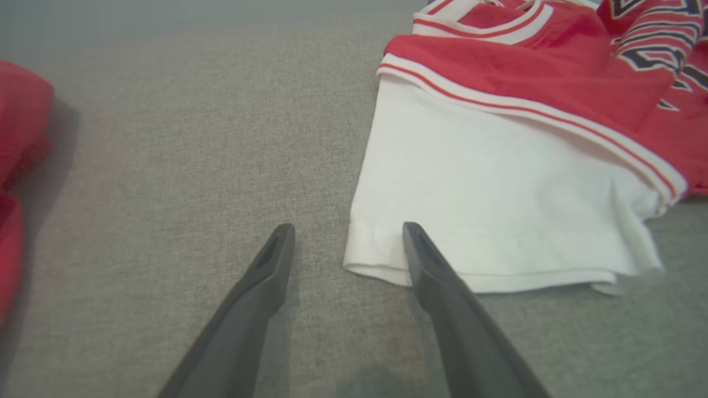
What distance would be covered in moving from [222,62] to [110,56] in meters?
0.11

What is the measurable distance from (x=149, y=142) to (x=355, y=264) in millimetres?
131

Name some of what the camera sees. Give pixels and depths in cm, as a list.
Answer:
- white sleeve (497, 199): 11.8 cm

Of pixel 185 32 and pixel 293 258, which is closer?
pixel 293 258

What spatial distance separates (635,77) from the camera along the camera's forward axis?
13.5cm

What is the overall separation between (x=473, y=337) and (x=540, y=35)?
0.23 meters

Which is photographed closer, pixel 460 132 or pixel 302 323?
pixel 302 323

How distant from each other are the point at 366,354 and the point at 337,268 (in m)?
0.03

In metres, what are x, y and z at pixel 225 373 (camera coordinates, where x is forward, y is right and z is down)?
(0.055, -0.026, 0.034)

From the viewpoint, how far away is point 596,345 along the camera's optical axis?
0.09 meters

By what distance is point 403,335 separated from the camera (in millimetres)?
93

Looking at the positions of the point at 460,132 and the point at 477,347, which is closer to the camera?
the point at 477,347

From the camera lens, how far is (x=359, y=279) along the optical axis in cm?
10.2

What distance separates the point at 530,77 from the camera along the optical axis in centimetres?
15.7

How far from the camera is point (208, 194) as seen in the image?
0.12m

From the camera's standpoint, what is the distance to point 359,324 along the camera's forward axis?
0.09 meters

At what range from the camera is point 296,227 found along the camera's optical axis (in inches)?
4.46

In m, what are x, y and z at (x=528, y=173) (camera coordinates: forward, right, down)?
(0.119, 0.077, -0.017)
